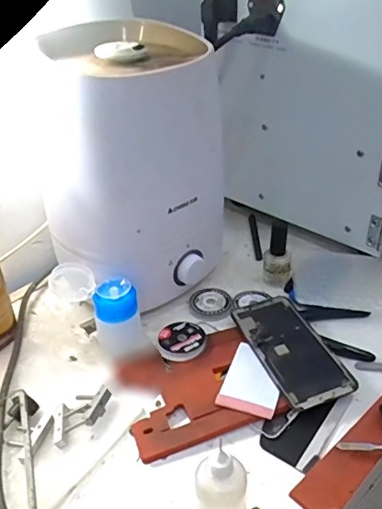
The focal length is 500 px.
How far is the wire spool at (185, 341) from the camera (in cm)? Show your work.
Edges: (157, 341), (207, 341)
Actual size ≈ 4.9 cm
Size in the image = 207 − 157 = 50 px
Depth = focal length × actual size ÷ size in the image = 500 × 4.9 ÷ 50 = 49.0 cm
